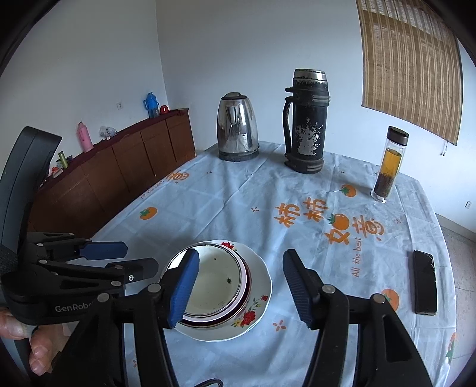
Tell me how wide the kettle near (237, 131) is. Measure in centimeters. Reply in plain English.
I'd estimate 14.7 centimetres.

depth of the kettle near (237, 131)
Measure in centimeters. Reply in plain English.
Its depth is about 61.6 centimetres.

